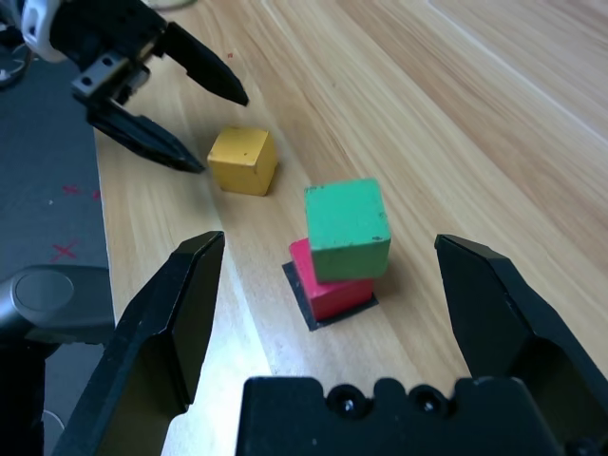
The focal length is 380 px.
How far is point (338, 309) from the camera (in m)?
0.240
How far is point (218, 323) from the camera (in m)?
0.253
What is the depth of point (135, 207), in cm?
31.6
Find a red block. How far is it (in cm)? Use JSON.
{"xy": [332, 298], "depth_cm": 22.5}
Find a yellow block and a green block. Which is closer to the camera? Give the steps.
Yellow block: pixel (241, 159), depth ≈ 27.9 cm
Green block: pixel (349, 233), depth ≈ 19.0 cm
Depths: 19.0 < 27.9
Closer: green block
